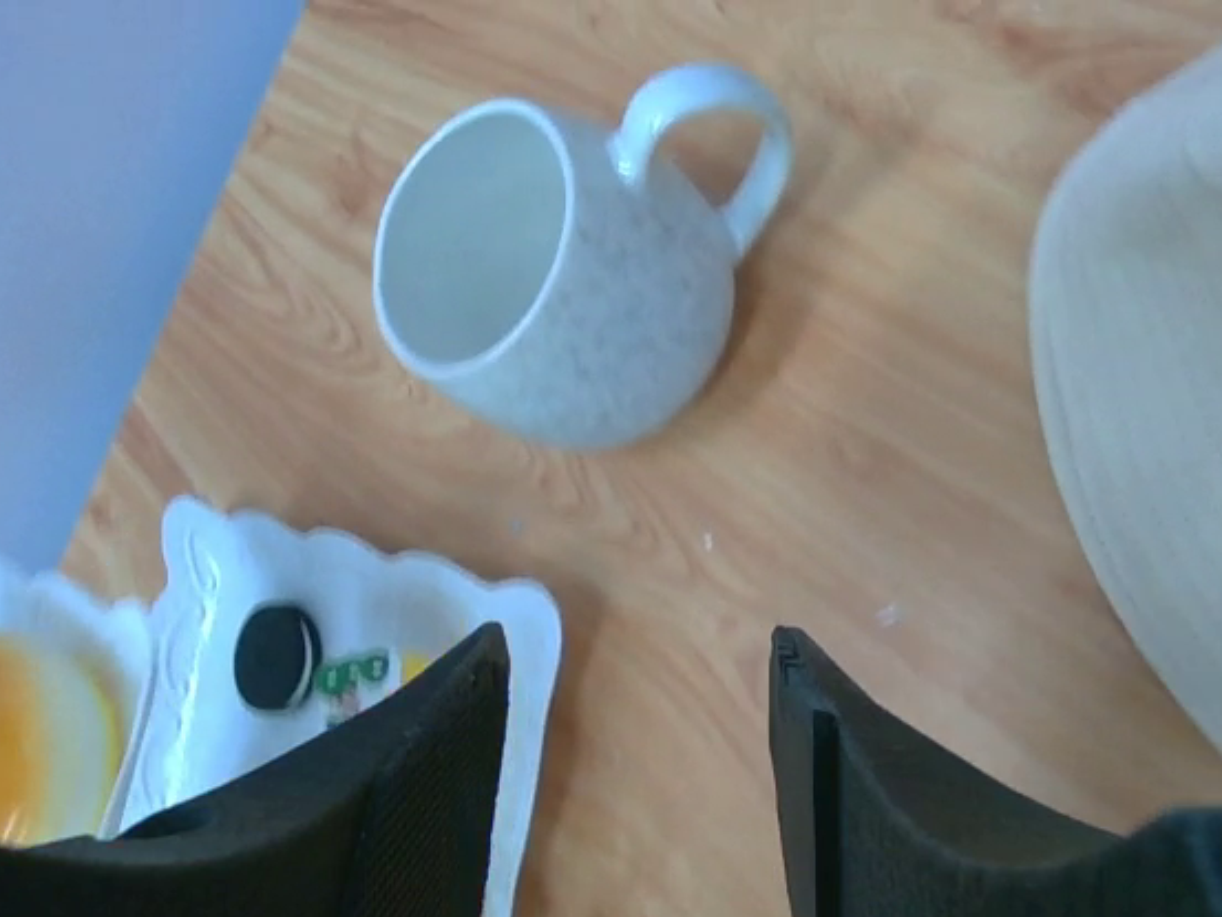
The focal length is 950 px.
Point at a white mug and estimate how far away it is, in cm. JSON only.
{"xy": [562, 281], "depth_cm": 23.9}
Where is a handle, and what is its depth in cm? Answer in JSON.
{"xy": [692, 89], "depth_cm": 23.7}
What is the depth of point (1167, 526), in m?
0.230
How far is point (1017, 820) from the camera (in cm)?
7.5
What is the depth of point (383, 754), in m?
0.092
